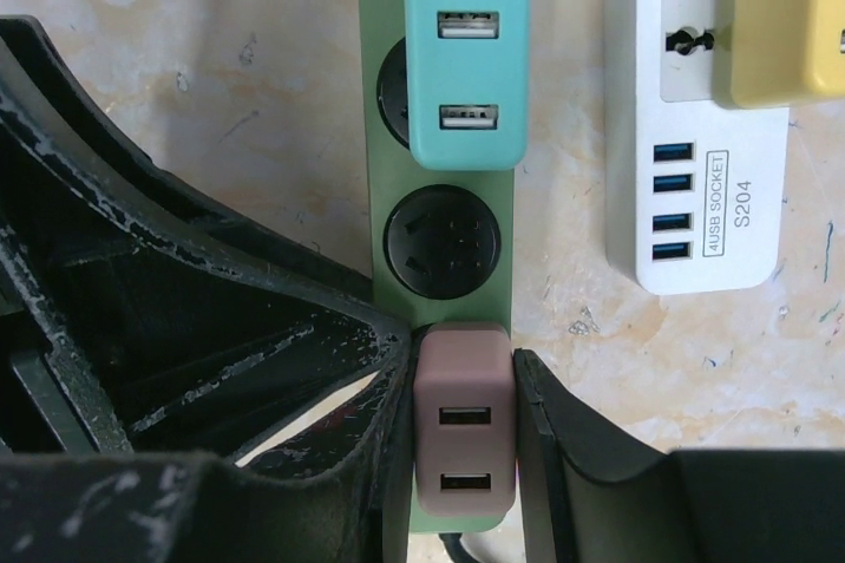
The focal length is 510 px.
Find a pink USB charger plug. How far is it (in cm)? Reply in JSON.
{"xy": [465, 384], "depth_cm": 12.1}
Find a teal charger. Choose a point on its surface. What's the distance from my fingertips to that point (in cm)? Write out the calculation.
Where the fingertips would meet: pixel (471, 357), depth: about 14.9 cm
Teal charger: pixel (465, 34), depth: about 10.3 cm
Forward = object depth - fingertip depth = 10.3 - 14.9 = -4.6 cm
Right of the fingertips: about 0.0 cm
Down from the fingertips: about -7.2 cm
Distance = sqrt(forward^2 + right^2 + down^2) = sqrt((-4.6)^2 + 0.0^2 + (-7.2)^2) = 8.5 cm
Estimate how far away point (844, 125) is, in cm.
18.8
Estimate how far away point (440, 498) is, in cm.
12.5
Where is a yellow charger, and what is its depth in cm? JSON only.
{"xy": [820, 50], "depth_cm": 10.9}
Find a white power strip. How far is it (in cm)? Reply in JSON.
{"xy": [695, 152], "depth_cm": 15.7}
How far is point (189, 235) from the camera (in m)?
0.107
